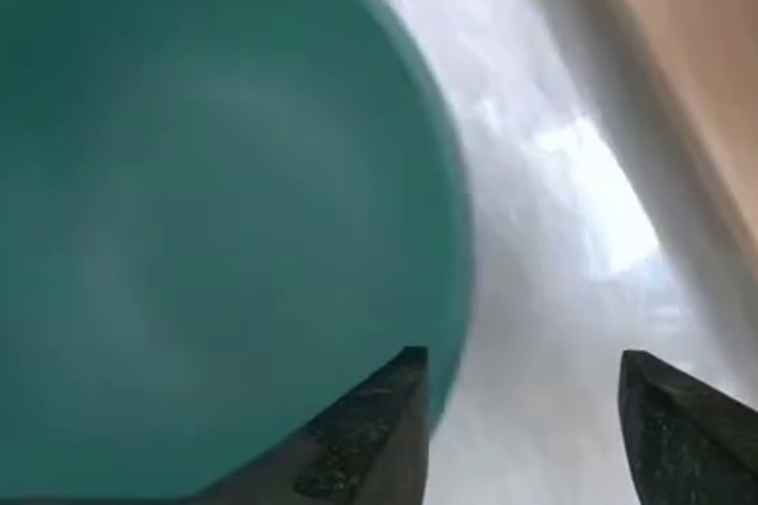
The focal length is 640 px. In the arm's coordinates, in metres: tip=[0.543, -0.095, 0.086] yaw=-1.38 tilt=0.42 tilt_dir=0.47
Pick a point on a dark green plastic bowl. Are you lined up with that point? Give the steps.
Dark green plastic bowl: pixel (153, 226)
Where the gripper would land: (535, 342)
Error right in the image ≈ -0.108 m
Error up in the image ≈ 0.033 m
Image right, in the arm's axes = (cos(yaw), sin(yaw)) = (cos(-1.38), sin(-1.38)) = (0.190, -0.982)
Image up, in the arm's axes = (-sin(yaw), cos(yaw)) = (0.982, 0.190)
Move = error right * image right + error up * image up = -0.108 * (0.190, -0.982) + 0.033 * (0.982, 0.190) = (0.012, 0.112) m
Goal = tip + move = (0.543, -0.095) + (0.012, 0.112) = (0.555, 0.017) m
Distance to move = sqrt(0.012^2 + 0.112^2) = 0.113 m
Lined up (within 0.02 m)? 0.113 >= 0.02, so no
